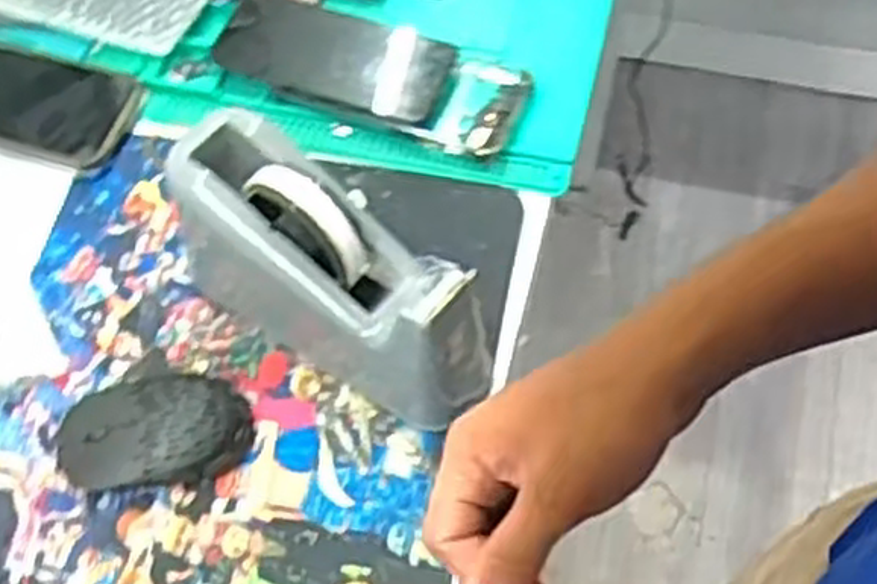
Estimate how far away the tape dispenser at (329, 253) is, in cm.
60.9
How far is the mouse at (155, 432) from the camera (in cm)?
61.0
